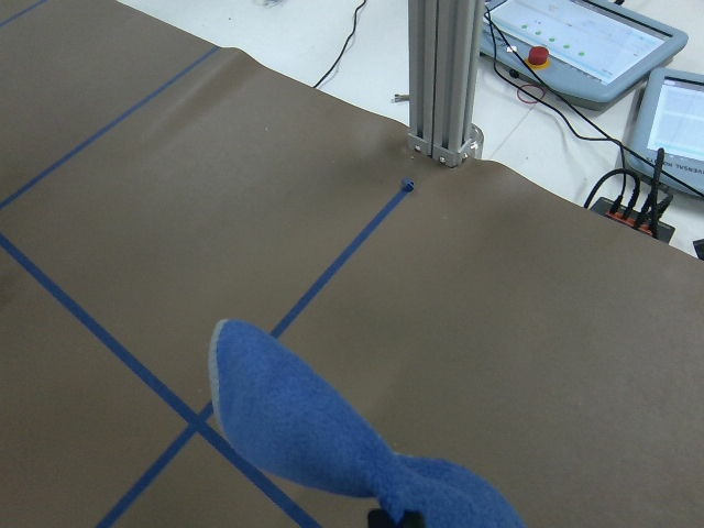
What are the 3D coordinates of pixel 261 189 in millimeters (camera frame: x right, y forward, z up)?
(-107, 592, 85)

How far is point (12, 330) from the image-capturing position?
517 millimetres

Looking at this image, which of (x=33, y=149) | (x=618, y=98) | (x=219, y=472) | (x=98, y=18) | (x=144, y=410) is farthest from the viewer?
(x=98, y=18)

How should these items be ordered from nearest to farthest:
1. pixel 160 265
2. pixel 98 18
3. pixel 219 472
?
1. pixel 219 472
2. pixel 160 265
3. pixel 98 18

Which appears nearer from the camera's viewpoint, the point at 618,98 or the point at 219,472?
the point at 219,472

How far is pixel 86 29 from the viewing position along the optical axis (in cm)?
83.8

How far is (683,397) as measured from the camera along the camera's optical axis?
0.413m

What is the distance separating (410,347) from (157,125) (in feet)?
1.503

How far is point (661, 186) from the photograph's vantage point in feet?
2.124

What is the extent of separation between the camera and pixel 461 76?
0.477 m

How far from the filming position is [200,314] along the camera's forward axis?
506 mm

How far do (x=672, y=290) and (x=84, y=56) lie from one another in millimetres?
858

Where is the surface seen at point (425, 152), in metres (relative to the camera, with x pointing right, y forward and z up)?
(0.083, 0.585, 0.127)

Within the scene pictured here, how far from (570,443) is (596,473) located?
0.027 metres

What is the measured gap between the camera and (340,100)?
666mm

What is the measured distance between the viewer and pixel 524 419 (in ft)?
1.367

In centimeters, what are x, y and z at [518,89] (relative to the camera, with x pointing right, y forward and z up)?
(25.9, 79.7, 27.1)

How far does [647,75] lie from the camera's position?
765 mm

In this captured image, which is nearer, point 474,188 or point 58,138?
point 474,188

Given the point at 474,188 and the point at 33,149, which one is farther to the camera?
the point at 33,149

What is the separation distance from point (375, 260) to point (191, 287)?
7.54 inches

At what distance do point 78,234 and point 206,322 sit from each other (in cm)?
21.0

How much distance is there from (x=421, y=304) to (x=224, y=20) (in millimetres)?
798
